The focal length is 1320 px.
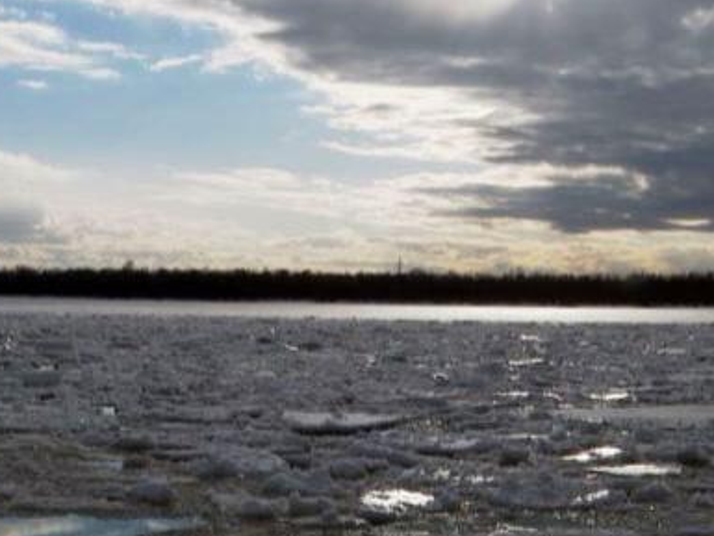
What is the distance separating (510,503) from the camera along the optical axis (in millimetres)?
6965

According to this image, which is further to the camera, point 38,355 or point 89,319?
point 89,319

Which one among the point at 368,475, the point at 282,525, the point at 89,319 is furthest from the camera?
the point at 89,319

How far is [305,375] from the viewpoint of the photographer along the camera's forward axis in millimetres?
15117

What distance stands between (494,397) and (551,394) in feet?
2.77

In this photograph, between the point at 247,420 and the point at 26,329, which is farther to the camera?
the point at 26,329

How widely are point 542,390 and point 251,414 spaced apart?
12.6 feet

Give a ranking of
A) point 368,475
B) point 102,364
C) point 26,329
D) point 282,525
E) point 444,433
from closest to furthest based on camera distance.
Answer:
point 282,525, point 368,475, point 444,433, point 102,364, point 26,329

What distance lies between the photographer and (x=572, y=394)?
43.8 feet

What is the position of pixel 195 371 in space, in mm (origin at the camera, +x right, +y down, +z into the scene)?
(-1860, 1198, 15370)

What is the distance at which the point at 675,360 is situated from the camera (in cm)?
1860

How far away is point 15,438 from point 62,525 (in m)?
3.17

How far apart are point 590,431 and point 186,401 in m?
3.93

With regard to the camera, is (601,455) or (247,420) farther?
(247,420)

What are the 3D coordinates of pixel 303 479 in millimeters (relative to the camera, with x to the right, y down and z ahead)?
(-300, 1187, 7486)

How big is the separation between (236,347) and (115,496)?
43.0 feet

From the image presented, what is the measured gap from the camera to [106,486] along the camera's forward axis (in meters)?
7.42

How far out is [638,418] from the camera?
11.1 metres

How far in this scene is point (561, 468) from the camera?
825 cm

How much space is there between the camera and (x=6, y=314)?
35465 mm

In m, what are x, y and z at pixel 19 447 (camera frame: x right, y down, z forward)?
(-2.24, 1.19, 8.90)

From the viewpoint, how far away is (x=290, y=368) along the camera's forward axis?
16.2 m

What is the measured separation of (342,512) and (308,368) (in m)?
9.65
